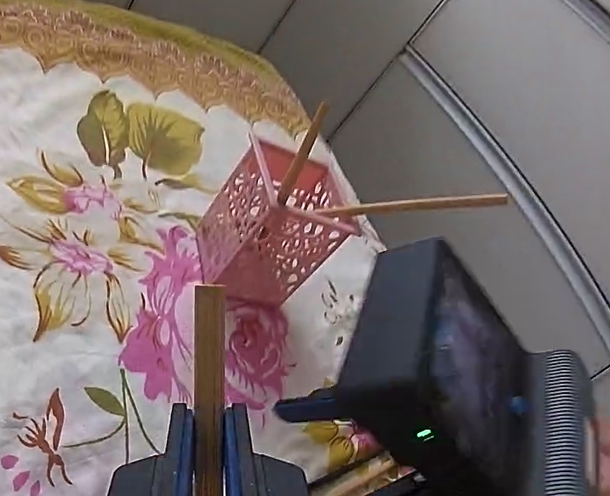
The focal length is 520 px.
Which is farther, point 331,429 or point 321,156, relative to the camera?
point 321,156

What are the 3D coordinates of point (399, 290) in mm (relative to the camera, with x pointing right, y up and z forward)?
(34, -15, 184)

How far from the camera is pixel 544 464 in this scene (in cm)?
17.3

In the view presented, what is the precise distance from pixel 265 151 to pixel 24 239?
179mm

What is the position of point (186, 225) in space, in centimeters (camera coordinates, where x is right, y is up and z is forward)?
(-9.5, 1.9, 41.8)

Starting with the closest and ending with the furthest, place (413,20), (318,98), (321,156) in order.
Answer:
(321,156) → (413,20) → (318,98)

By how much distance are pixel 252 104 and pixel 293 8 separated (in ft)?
2.63

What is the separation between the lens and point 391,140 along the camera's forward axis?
1.07 m

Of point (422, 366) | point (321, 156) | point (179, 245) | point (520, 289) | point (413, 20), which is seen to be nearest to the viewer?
point (422, 366)

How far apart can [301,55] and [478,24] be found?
0.49 m

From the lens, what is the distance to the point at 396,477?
374mm

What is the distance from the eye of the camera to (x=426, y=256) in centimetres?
19.4

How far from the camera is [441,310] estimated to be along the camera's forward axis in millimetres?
174

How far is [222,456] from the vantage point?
0.12 meters

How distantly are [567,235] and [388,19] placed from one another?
59.3cm

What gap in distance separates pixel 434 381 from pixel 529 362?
88mm

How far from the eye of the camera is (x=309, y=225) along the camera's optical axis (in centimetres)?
35.1

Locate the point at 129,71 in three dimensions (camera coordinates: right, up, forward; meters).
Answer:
(-0.179, 0.190, 0.513)

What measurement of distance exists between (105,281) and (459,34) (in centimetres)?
88.1

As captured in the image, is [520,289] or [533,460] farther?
[520,289]

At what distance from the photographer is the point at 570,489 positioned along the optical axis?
0.527 ft

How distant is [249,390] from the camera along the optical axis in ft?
1.14

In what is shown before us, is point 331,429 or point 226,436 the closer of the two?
point 226,436
